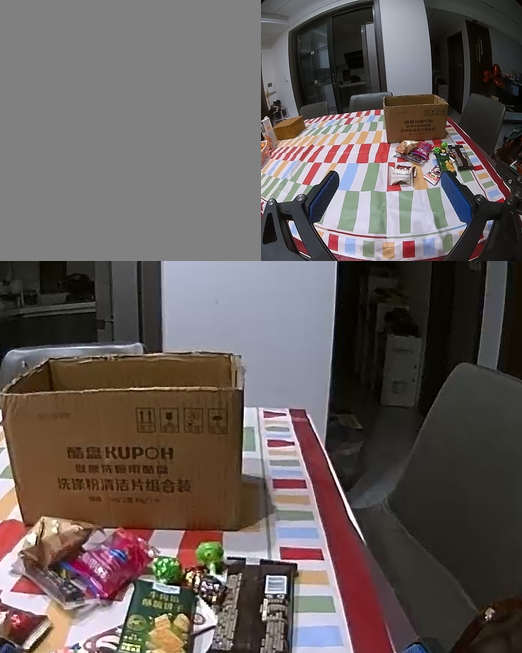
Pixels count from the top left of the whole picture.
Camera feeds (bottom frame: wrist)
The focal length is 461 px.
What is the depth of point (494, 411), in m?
0.682
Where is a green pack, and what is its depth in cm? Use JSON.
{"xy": [158, 633], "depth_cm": 31.0}
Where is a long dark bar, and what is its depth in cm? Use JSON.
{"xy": [257, 616], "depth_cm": 33.0}
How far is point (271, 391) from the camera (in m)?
1.596
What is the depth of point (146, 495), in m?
0.446
